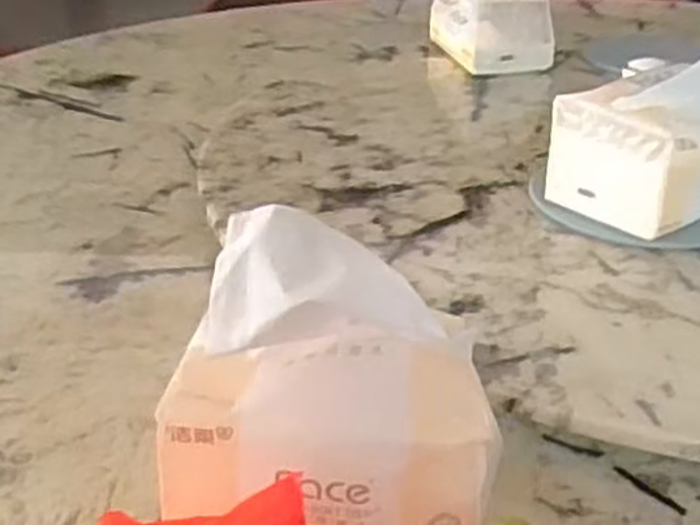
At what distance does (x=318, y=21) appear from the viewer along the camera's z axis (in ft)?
4.35

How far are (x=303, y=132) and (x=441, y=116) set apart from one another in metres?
0.13

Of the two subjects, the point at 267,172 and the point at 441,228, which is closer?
the point at 441,228

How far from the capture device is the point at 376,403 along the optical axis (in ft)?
1.23

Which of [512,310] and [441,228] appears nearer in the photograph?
[512,310]

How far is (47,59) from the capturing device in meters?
1.13

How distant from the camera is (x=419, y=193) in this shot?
0.67 meters

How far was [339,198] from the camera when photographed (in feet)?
2.17

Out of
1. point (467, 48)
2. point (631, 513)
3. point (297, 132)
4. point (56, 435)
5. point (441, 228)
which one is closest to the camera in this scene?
point (631, 513)

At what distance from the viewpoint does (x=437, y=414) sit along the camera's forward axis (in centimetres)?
37.1

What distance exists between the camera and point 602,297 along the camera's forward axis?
53.7 cm

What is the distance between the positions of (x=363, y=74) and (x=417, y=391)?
2.031ft

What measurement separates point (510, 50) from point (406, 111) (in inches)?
6.68

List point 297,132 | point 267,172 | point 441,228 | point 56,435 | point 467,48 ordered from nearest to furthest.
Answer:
point 56,435 → point 441,228 → point 267,172 → point 297,132 → point 467,48

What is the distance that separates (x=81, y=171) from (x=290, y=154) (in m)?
0.21

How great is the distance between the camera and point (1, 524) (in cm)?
41.9

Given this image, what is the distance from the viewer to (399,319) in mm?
374

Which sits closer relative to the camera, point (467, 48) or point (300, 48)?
point (467, 48)

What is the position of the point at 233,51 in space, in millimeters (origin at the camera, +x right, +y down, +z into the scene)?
(-152, -277, 1171)

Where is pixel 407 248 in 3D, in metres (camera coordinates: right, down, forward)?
(0.038, -0.010, 0.593)

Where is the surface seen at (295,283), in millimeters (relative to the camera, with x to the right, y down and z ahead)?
(-23, 9, 371)

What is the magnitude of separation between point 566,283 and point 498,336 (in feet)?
0.26

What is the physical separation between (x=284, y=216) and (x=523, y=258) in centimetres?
22.9
